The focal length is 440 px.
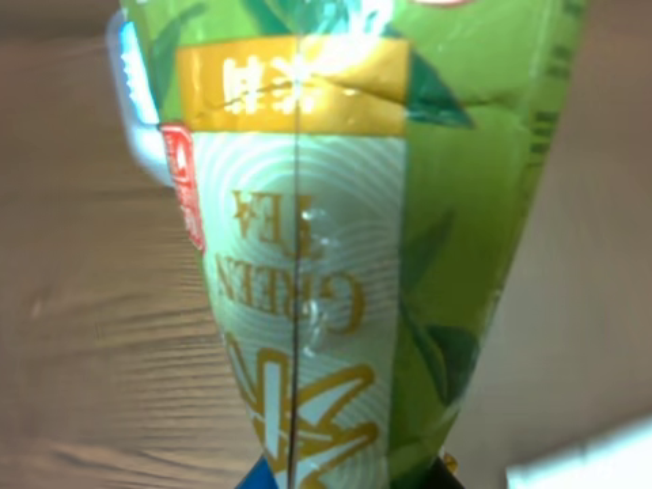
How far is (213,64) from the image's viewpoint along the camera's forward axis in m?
0.061

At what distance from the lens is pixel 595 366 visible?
0.303 metres

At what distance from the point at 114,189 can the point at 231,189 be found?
0.386 m

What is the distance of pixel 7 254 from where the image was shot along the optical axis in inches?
16.05

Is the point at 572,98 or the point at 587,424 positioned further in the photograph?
the point at 572,98

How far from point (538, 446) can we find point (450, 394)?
0.944 ft

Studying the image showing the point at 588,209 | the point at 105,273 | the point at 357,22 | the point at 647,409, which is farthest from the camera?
the point at 105,273

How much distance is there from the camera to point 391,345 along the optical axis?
6.3 cm

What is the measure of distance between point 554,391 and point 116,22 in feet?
1.671

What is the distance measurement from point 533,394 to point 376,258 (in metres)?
0.303

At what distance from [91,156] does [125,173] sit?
40 mm

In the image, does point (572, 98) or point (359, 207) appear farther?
point (572, 98)

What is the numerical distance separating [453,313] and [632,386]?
317 millimetres

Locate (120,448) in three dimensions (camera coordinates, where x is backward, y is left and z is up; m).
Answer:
(-0.349, 0.159, -0.158)

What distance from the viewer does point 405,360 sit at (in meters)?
0.063

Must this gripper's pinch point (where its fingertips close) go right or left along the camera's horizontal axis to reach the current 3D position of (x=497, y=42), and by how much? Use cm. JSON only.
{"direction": "right", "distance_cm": 1.7}

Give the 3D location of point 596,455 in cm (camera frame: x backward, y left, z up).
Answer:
(-29.0, -18.6, -14.5)

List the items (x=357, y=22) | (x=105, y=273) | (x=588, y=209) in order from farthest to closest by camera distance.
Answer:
(x=105, y=273) > (x=588, y=209) > (x=357, y=22)

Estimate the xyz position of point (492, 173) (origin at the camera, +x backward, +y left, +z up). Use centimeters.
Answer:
(-6.0, -2.3, 1.0)

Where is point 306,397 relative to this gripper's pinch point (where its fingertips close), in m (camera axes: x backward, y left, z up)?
(0.030, 0.008, 0.012)

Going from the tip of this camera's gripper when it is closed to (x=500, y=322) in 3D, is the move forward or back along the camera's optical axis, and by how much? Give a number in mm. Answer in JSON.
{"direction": "forward", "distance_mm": 227}

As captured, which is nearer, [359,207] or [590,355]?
[359,207]

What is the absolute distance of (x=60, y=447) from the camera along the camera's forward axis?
358 millimetres

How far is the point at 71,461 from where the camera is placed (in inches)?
13.91

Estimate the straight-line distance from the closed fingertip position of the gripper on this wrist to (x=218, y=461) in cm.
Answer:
28.4

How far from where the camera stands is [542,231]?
1.085 feet

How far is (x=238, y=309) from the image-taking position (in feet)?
0.220
